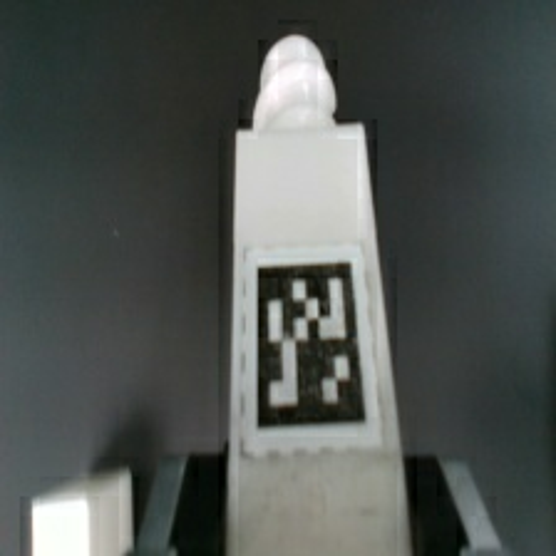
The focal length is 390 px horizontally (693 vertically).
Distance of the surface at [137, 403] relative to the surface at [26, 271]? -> 0.062 metres
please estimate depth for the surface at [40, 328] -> 0.173 metres
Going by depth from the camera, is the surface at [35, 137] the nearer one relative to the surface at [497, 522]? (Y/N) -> N
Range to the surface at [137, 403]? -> 0.166 metres
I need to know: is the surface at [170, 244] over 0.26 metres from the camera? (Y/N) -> N
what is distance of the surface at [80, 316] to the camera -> 0.171 metres
